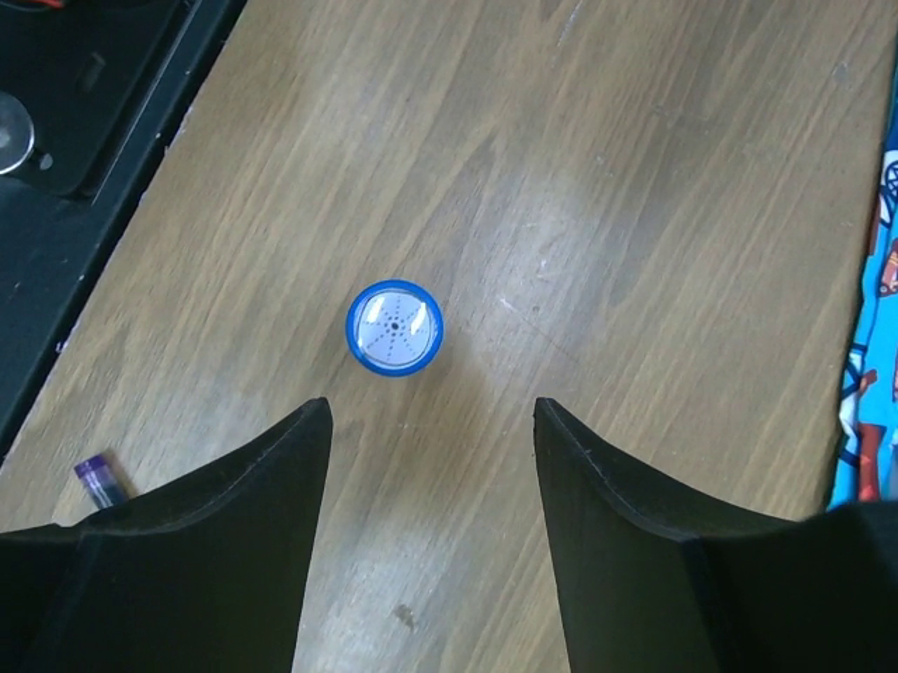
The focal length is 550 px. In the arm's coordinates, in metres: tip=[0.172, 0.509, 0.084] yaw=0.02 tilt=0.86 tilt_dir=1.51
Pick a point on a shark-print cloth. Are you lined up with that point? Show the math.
Shark-print cloth: pixel (867, 412)
Going straight down, the gripper lands at: (420, 387)
Gap right in the picture: about 0.179 m
Gap up in the picture: about -0.013 m
Picture right, in the arm's axes = (cos(yaw), sin(yaw)) = (cos(0.02), sin(0.02)) = (1.000, 0.020)
Picture up, in the arm's axes = (-sin(yaw), cos(yaw)) = (-0.020, 1.000)
Move = gap right * picture right + gap up * picture up = 0.179 * (1.000, 0.020) + (-0.013) * (-0.020, 1.000) = (0.179, -0.009) m
New position = tip + move = (0.172, 0.509) + (0.179, -0.009) = (0.351, 0.500) m
Distance to move = sqrt(0.179^2 + (-0.009)^2) = 0.179 m
Lined up (within 0.02 m)? 0.179 >= 0.02, so no
